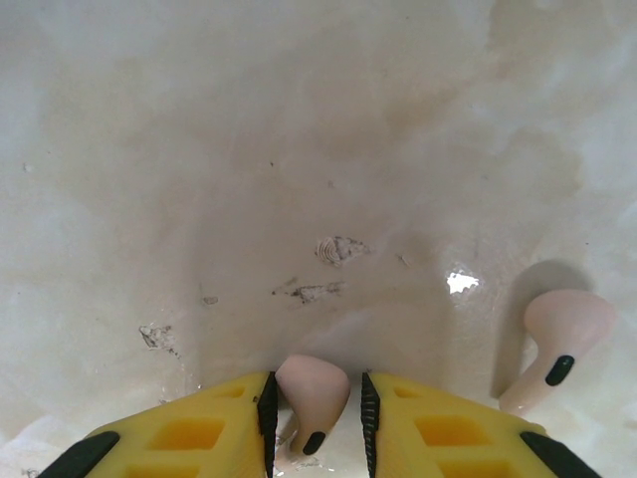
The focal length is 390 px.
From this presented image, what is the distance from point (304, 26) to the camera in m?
0.07

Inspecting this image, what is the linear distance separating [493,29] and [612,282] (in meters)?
0.06

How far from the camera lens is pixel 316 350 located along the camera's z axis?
0.09 m

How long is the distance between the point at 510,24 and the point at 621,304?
0.06 metres

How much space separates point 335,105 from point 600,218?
59 mm

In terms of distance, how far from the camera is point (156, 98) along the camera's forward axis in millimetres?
76

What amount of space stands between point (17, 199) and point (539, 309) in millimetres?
113

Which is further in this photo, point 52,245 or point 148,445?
point 52,245

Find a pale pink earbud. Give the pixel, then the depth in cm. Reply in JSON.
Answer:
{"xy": [311, 393], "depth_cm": 8.4}

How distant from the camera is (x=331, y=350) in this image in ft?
0.29

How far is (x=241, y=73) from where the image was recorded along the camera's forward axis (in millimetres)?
74

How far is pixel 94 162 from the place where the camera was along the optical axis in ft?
0.26

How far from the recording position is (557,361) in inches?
2.92

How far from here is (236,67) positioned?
7.4 cm

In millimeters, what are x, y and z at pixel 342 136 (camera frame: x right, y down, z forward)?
(5, -21, 77)

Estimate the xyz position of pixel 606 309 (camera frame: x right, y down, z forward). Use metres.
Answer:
(0.058, 0.013, 0.078)

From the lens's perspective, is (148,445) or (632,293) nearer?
(148,445)
